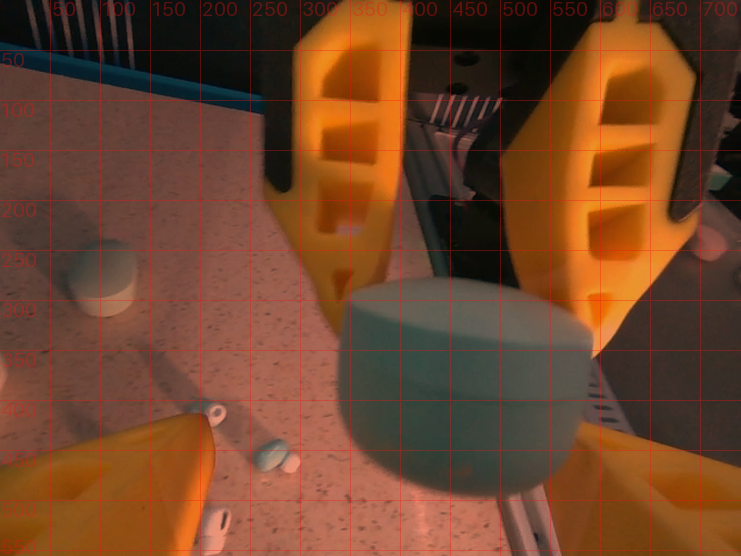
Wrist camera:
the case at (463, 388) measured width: 0.035 meters
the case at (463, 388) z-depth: 0.055 meters
